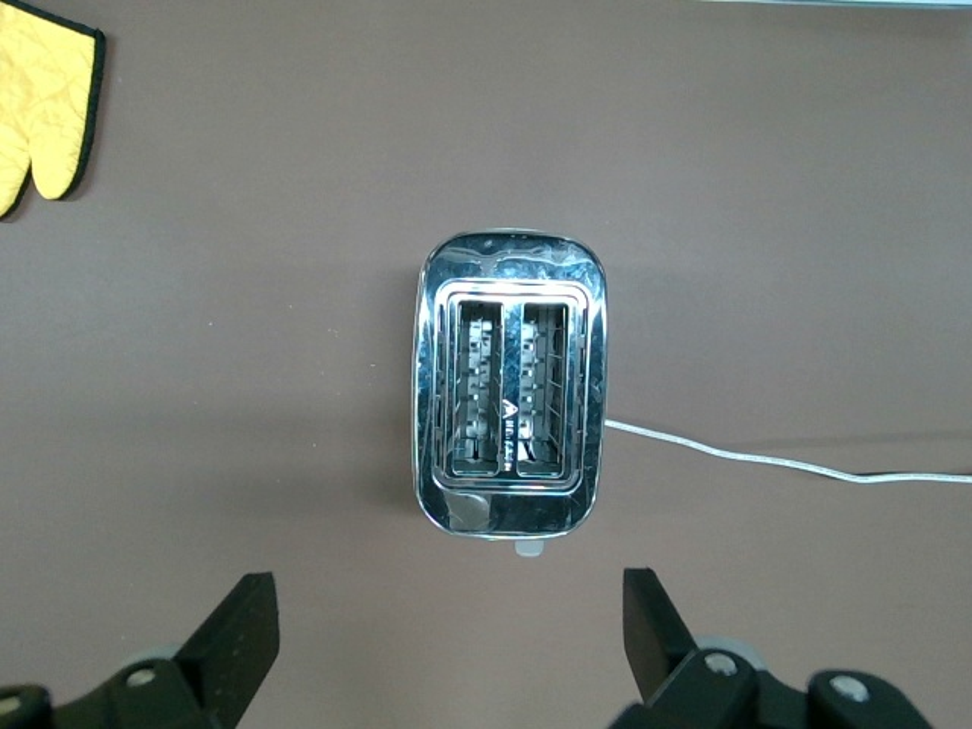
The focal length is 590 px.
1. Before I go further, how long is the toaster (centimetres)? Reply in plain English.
close to 24.4 cm
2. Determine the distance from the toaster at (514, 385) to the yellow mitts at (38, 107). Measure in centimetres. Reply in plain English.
It comes to 57.2 cm.
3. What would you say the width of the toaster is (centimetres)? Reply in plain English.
Around 15.3 cm across.
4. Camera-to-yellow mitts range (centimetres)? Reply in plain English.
About 59.8 cm from the camera.
